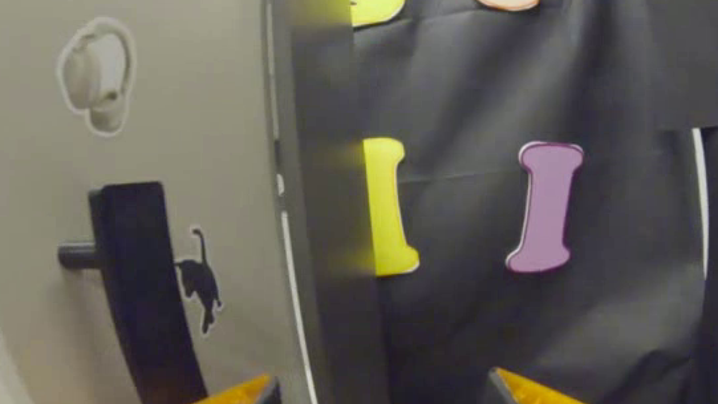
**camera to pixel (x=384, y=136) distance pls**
About 86cm from the camera.

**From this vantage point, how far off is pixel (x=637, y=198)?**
I'd say 79cm.

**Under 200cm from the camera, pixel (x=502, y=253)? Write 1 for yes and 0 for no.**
1

